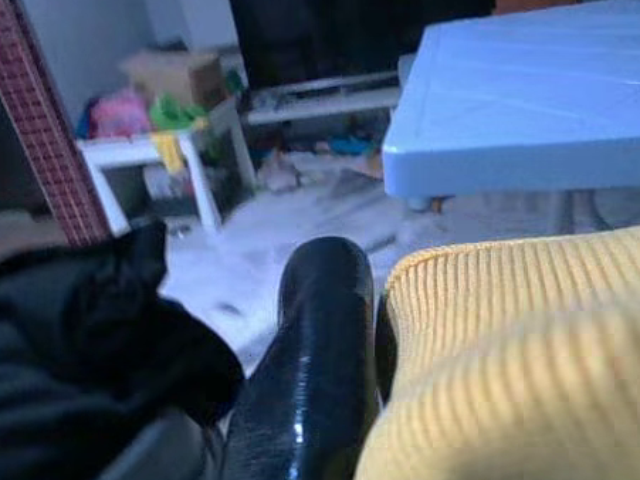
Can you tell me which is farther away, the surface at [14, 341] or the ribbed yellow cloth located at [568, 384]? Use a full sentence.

Of the two, the surface at [14, 341] and the ribbed yellow cloth located at [568, 384], the farther is the surface at [14, 341].

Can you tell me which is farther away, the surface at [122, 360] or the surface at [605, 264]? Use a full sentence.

Of the two, the surface at [122, 360] and the surface at [605, 264], the farther is the surface at [122, 360].

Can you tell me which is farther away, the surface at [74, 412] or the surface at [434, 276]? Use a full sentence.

Of the two, the surface at [74, 412] and the surface at [434, 276], the farther is the surface at [74, 412].

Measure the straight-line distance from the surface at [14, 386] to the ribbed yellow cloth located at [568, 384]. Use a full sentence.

The distance separating the surface at [14, 386] and the ribbed yellow cloth located at [568, 384] is roughly 47.6 centimetres.

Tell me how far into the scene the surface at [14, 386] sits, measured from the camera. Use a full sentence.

The z-distance from the camera to the surface at [14, 386] is 44.5 centimetres.

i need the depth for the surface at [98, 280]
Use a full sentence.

The distance from the camera to the surface at [98, 280] comes out to 48.9 centimetres.

